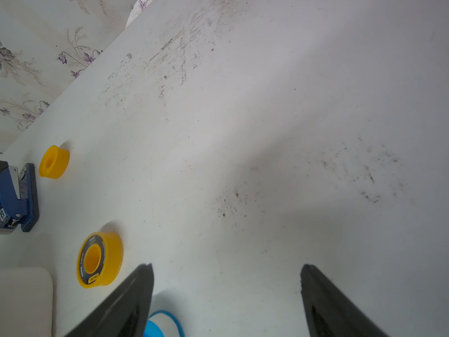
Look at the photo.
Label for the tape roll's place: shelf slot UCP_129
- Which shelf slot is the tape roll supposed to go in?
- The tape roll should go in shelf slot UCP_129.
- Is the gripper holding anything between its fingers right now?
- No, nothing.
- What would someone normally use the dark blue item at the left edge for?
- It looks like a stapler, which is normally used to fasten sheets of paper together.
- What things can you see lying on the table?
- A roll of tape, a small yellow ring-shaped piece, a blue stapler-like object, a blue and white round item and a white object with a rounded corner.
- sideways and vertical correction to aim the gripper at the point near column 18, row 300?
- Left by 23.5 centimetres, down by 13.5 centimetres.
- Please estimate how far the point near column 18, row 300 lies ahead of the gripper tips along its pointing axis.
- Around 6.5 centimetres.
